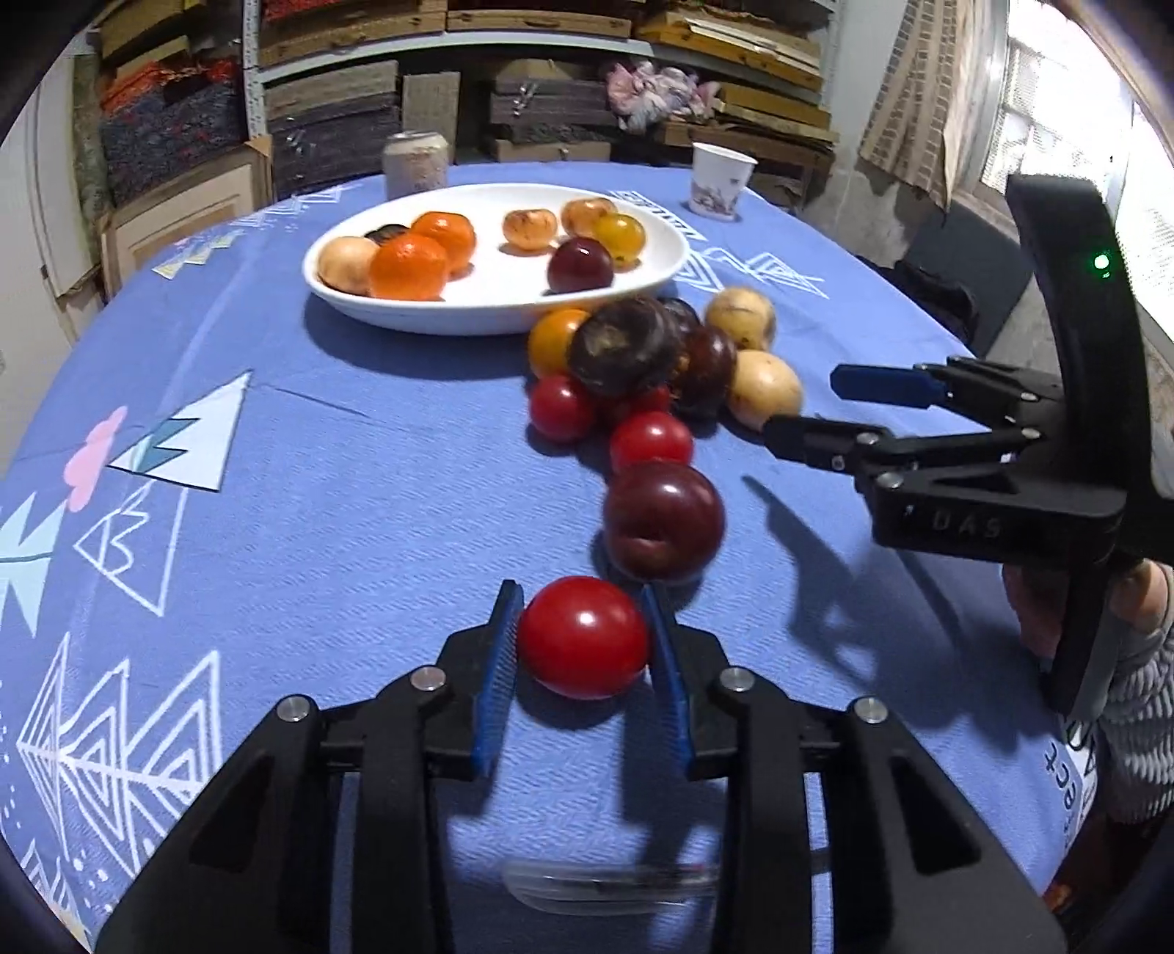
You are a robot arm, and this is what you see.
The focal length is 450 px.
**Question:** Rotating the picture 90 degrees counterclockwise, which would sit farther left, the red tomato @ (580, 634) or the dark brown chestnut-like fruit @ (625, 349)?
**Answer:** the dark brown chestnut-like fruit

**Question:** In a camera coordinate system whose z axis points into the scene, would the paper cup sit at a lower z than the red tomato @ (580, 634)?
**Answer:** no

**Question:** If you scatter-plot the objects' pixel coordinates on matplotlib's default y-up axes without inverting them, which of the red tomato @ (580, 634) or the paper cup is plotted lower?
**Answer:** the paper cup

